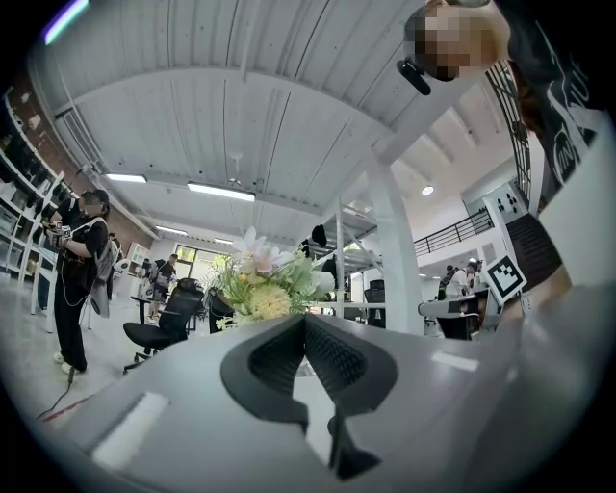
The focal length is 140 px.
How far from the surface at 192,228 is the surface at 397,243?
4.98 meters
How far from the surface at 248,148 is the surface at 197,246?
3.86 meters
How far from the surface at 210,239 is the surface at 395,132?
5.29 meters
